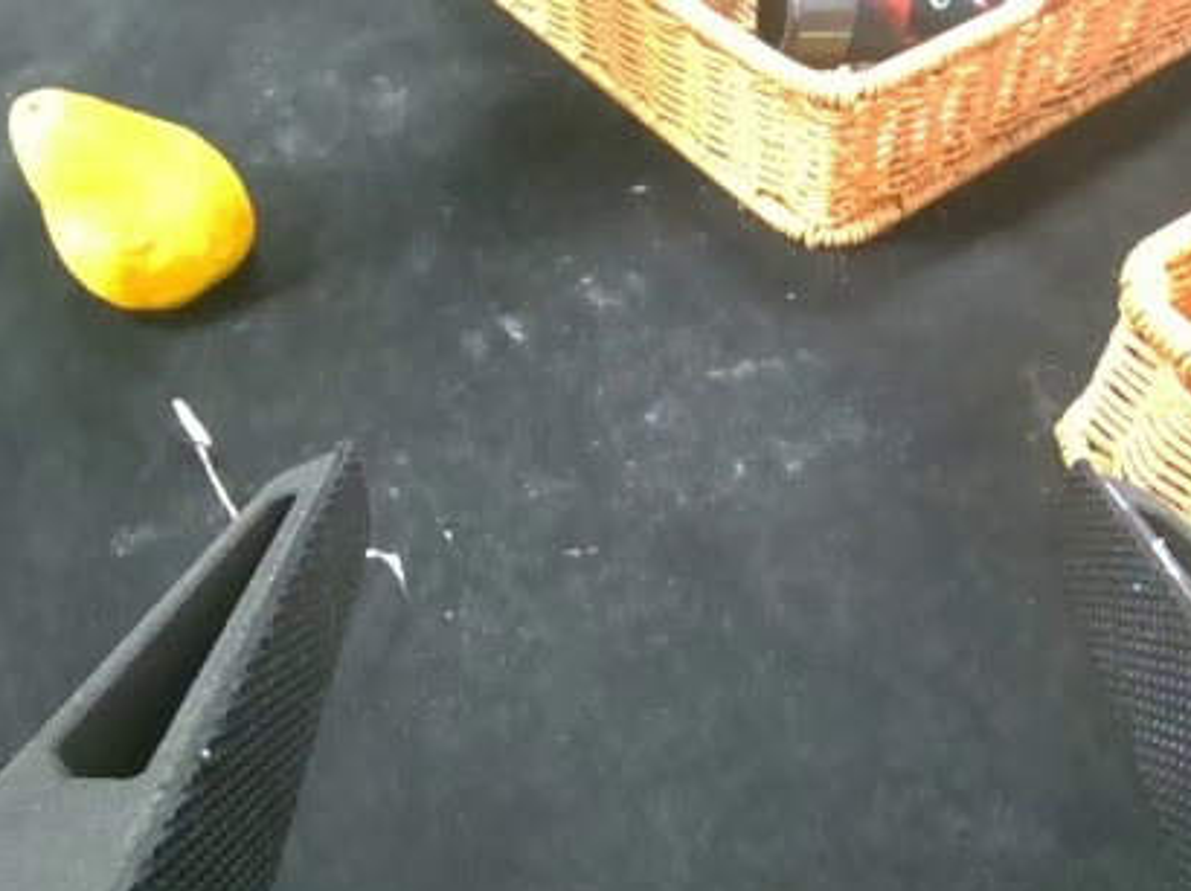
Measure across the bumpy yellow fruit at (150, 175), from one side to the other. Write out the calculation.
Real span ≈ 6.7 cm
Edge pixels: (48, 227), (211, 145)
Apparent span = √((211 - 48)² + (227 - 145)²) = 182 px
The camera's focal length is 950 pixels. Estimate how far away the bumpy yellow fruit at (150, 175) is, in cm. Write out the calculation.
Distance from the camera = focal length · real span / apparent span = 950 · 6.7 / 182 = 35.0 cm
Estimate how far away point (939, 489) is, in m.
0.296
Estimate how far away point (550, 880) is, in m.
0.242
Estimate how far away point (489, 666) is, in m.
0.278
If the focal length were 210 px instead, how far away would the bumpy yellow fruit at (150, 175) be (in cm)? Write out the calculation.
Distance from the camera = focal length · real span / apparent span = 210 · 6.7 / 182 = 7.7 cm
